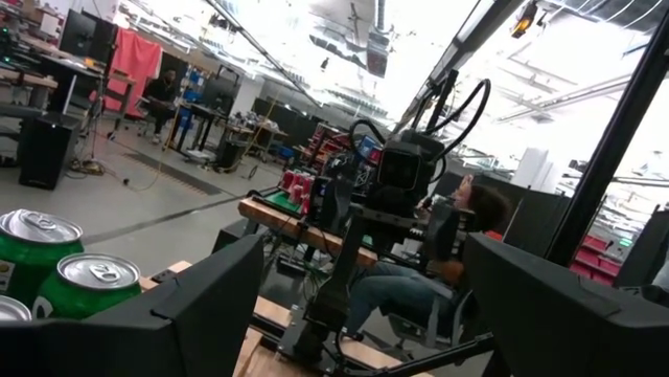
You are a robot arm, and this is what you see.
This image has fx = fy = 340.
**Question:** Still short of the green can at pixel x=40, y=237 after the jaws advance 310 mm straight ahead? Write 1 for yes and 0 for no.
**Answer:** 0

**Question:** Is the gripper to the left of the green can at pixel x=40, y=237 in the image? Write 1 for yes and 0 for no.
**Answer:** 0

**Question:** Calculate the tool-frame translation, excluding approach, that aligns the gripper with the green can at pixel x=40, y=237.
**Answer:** left: 244 mm; down: 68 mm

